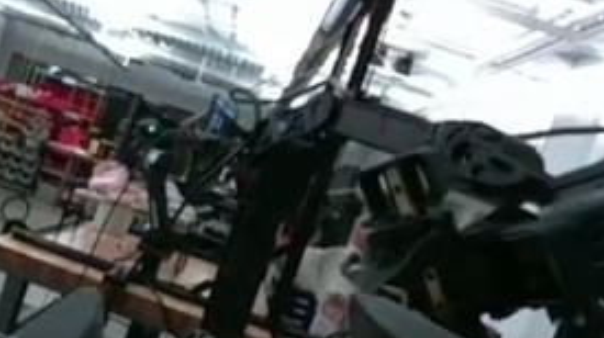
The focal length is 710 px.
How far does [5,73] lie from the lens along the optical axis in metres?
5.45

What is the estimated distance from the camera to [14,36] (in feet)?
17.91

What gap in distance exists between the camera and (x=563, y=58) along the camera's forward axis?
5155 mm

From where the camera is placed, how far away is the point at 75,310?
0.09 meters

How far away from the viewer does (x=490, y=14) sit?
5224 mm

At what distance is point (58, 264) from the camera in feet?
6.24

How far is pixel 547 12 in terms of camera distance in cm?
513.5

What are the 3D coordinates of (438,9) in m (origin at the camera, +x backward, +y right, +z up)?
(-5.236, 0.906, 1.096)

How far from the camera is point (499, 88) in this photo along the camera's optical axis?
525.1 cm

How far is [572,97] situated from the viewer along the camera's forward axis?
5082mm
